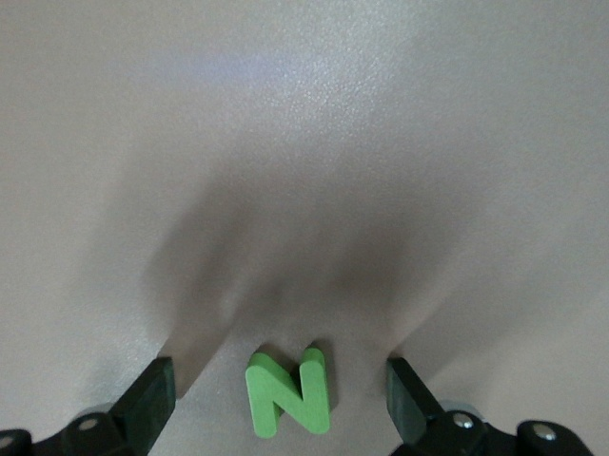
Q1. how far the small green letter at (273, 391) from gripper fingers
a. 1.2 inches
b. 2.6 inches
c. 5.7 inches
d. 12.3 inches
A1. a

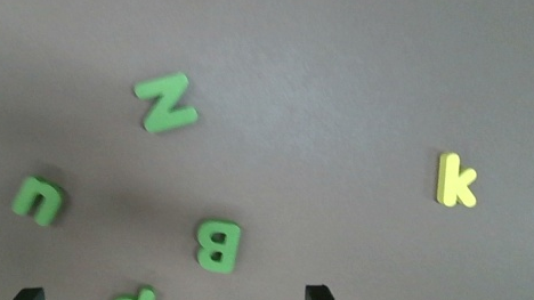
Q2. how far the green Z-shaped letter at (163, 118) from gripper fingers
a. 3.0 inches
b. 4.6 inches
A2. b

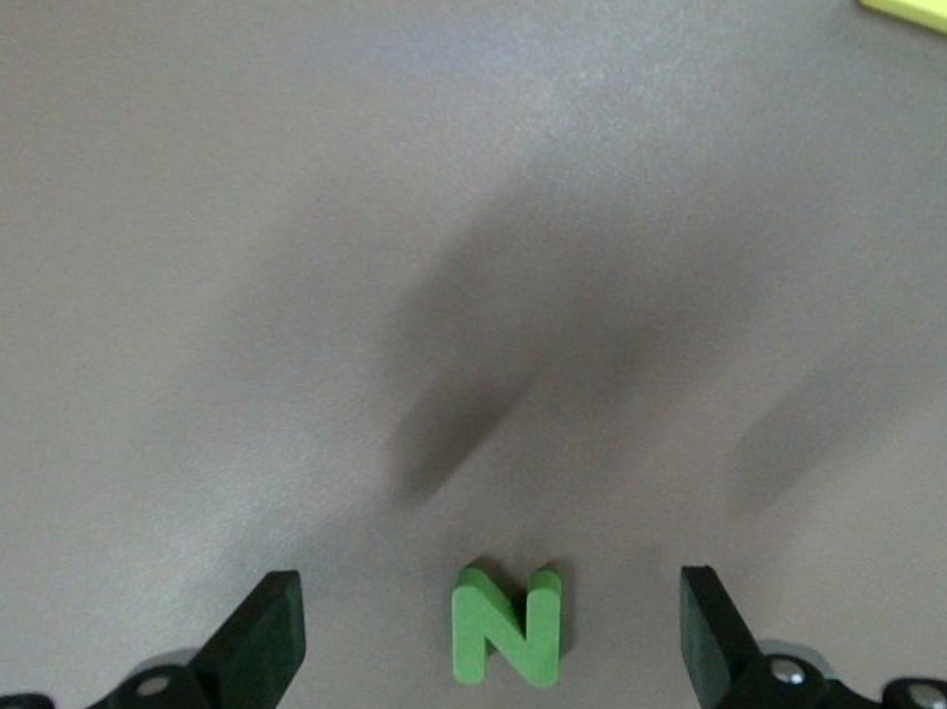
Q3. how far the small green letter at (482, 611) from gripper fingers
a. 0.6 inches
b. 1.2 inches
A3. a

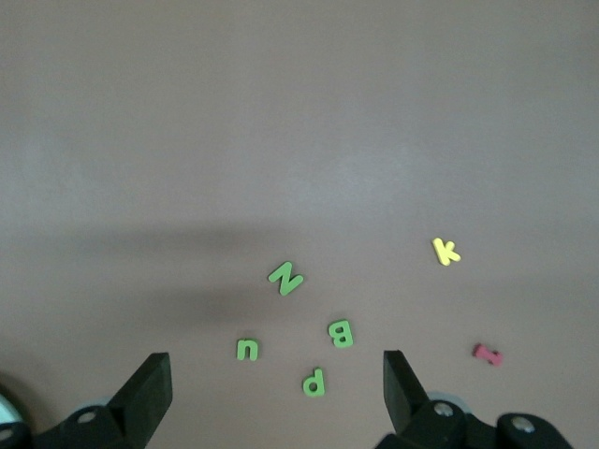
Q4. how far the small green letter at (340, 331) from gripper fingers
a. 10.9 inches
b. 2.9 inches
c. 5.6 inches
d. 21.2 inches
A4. a

